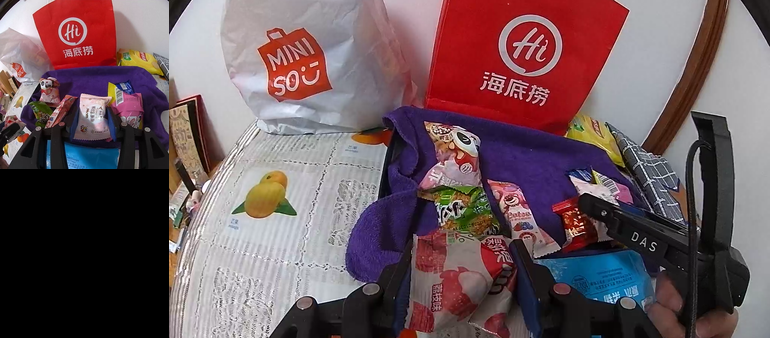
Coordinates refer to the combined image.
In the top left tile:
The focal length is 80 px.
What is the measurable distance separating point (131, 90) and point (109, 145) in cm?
13.6

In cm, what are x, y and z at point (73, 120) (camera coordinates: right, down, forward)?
(-1.3, 4.1, 8.3)

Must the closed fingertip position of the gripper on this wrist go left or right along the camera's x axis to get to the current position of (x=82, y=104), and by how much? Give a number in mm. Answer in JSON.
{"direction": "left", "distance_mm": 18}

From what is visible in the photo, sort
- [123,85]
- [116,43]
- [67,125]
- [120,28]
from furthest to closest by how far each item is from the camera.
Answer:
[116,43] > [120,28] > [123,85] > [67,125]

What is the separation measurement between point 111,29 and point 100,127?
20.4cm

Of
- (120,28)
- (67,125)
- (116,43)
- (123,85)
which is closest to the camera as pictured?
(67,125)

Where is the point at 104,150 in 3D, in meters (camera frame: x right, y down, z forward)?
(0.023, 0.083, 0.073)

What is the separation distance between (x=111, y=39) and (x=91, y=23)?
63 millimetres

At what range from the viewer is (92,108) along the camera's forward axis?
107 millimetres

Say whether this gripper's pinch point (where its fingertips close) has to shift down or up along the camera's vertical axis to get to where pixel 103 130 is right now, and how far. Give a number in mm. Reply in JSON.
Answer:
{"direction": "down", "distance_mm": 18}

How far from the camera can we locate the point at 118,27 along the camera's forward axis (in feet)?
0.767

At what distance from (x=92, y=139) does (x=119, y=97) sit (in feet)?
0.248

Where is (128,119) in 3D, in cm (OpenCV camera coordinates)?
(5.9, 4.8, 9.0)

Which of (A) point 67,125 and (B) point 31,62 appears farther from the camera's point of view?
(B) point 31,62

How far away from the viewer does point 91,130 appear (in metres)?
0.093

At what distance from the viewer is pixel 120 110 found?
10.1cm

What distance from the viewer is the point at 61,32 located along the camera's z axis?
0.186 meters

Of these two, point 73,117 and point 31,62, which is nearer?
point 73,117

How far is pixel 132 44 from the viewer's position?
266 millimetres

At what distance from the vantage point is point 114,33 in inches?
6.15

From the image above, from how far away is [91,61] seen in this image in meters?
0.233

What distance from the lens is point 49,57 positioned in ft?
0.846

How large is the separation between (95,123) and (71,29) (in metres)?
0.218

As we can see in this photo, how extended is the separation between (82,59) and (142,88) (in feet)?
0.608

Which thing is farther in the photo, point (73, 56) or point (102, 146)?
point (73, 56)

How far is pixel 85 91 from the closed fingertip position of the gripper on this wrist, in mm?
97

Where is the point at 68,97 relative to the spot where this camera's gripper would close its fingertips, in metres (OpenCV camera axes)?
(-0.054, -0.010, 0.070)
